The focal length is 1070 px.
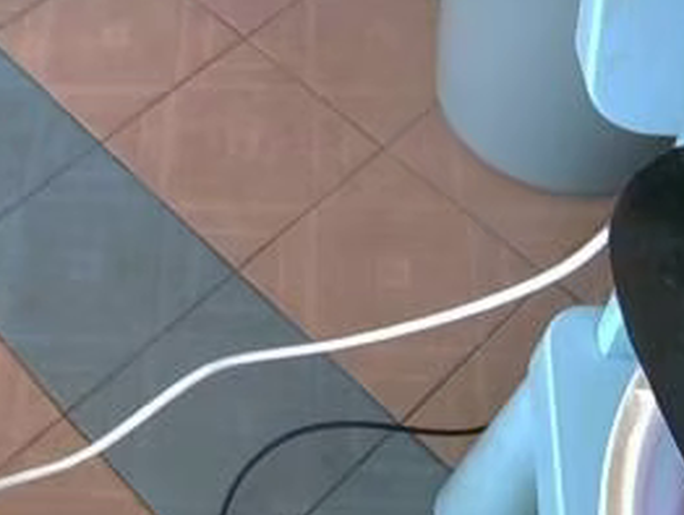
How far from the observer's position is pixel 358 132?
1008mm

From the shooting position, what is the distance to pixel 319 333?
90.8 cm

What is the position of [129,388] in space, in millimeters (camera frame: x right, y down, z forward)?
(-175, 106, 871)

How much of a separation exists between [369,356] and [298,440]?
9.3 cm

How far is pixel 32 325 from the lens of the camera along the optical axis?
0.891 metres

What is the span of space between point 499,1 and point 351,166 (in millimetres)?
239

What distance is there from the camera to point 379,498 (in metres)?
0.848

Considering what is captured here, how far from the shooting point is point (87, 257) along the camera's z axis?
925 mm

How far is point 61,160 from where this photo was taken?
970mm

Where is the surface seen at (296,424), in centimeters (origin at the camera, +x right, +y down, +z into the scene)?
(-3.8, 13.2, 86.9)

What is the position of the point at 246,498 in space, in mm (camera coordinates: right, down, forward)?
(-75, 184, 838)

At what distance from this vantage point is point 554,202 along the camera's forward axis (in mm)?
986

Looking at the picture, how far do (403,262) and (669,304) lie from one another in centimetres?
85.1

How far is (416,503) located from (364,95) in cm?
39.0

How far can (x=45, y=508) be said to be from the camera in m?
0.820

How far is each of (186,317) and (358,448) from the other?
17.9 cm

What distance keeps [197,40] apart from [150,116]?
4.05 inches

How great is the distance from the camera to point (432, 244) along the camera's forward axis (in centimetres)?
95.7
